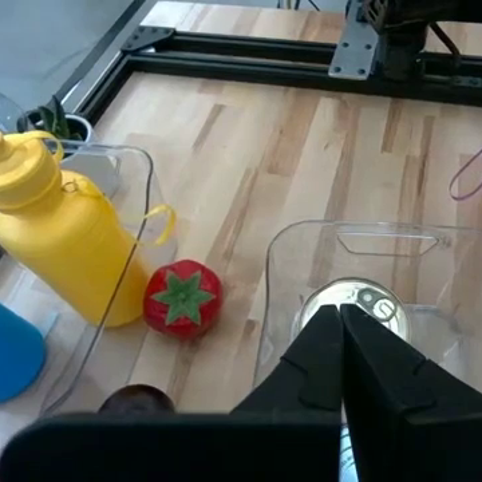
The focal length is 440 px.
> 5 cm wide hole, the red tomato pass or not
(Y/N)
N
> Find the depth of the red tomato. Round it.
Around 34 cm
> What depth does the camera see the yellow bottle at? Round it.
Around 28 cm
